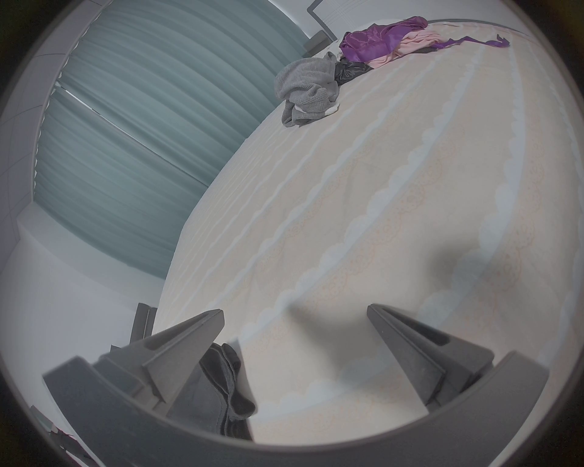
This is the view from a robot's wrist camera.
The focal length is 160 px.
> Which of the spot at pixel (221, 258) and the spot at pixel (409, 226) is at the greater distance from the camera?
spot at pixel (221, 258)
> depth of the spot at pixel (205, 337)
[inches]
2.7
> Is the spot at pixel (308, 124) nearer the camera than the spot at pixel (338, 279), or is it the reverse?
spot at pixel (338, 279)
> Identify the one closer to the camera: the spot at pixel (238, 241) or the spot at pixel (431, 268).
spot at pixel (431, 268)
> Estimate the real-world distance between the spot at pixel (238, 241) and the spot at pixel (409, 226). [inches]
9.0
